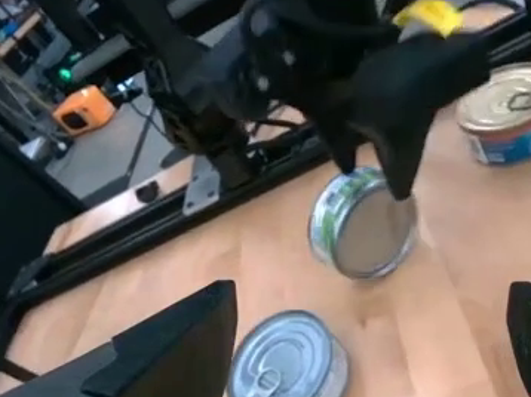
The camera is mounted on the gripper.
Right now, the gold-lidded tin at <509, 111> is 333 millimeters from the gripper tips.
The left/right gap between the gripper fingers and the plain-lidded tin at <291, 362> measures 38 millimeters left.
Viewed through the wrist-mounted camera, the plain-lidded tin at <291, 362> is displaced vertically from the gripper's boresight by 151 millimeters down.
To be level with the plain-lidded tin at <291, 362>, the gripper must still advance 189 millimeters.
